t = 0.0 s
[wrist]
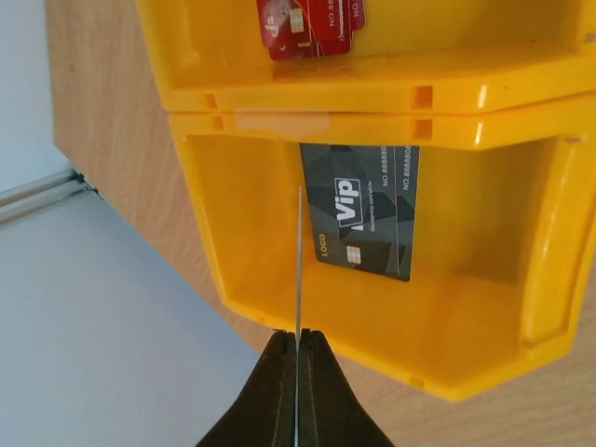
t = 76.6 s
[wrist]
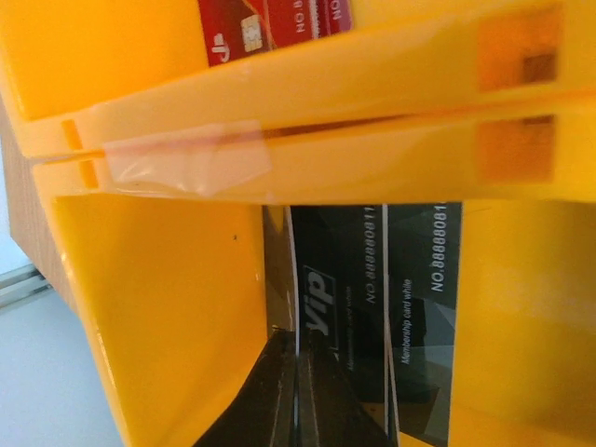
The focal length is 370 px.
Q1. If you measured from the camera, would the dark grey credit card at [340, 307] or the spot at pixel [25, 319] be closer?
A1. The dark grey credit card at [340, 307].

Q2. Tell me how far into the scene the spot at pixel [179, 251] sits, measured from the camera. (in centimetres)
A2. Around 13.3cm.

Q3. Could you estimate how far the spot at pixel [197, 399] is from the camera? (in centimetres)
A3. Around 14.1cm.

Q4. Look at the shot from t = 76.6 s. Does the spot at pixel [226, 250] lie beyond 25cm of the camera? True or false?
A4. False.

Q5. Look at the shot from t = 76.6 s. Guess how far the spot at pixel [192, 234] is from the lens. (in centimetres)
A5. Around 13.7cm.

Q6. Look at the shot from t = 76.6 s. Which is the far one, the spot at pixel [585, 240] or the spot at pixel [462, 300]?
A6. The spot at pixel [462, 300].

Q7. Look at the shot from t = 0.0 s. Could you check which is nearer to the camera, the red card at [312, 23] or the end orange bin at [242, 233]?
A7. The red card.

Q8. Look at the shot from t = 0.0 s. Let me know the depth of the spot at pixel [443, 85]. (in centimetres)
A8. Around 10.0cm.

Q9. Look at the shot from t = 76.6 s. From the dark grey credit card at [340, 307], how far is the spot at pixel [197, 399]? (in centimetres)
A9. Around 7.1cm.

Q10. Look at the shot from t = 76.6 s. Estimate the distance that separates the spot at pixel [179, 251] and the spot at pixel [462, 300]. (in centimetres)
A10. Around 10.0cm.

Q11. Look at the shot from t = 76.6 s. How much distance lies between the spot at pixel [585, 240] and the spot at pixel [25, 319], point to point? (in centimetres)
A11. Around 48.1cm.

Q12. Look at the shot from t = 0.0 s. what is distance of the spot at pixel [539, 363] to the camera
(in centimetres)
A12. Around 16.0cm.

